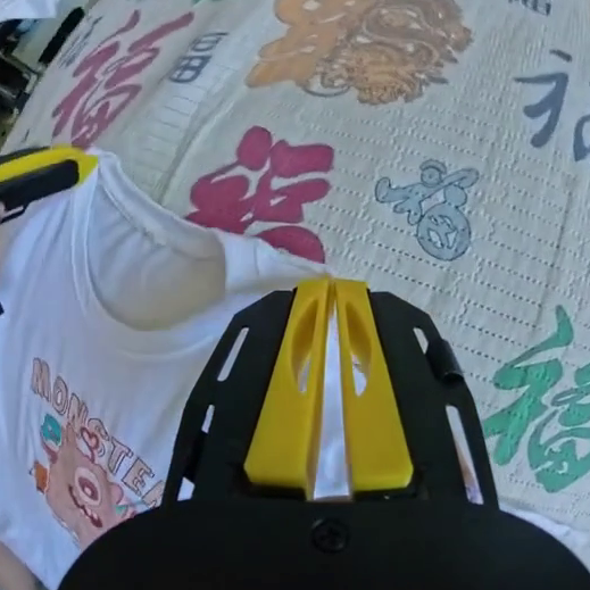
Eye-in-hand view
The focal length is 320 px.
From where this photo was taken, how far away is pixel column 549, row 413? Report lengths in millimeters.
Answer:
roughly 166 millimeters
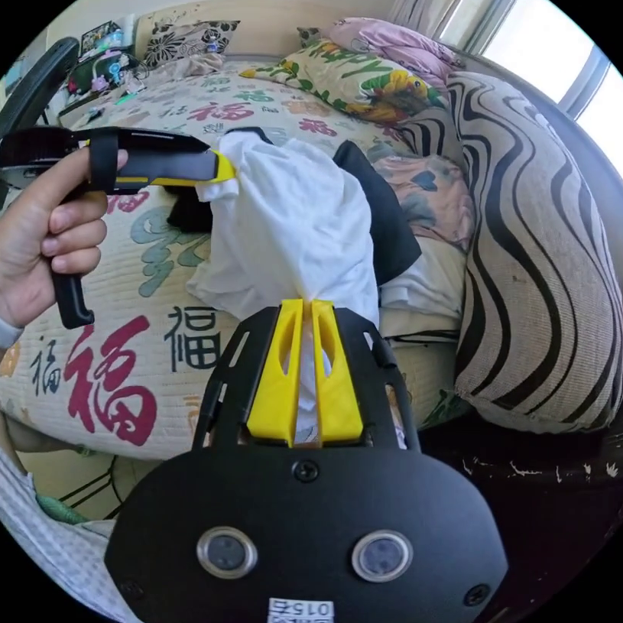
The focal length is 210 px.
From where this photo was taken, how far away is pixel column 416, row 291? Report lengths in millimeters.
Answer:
roughly 298 millimeters
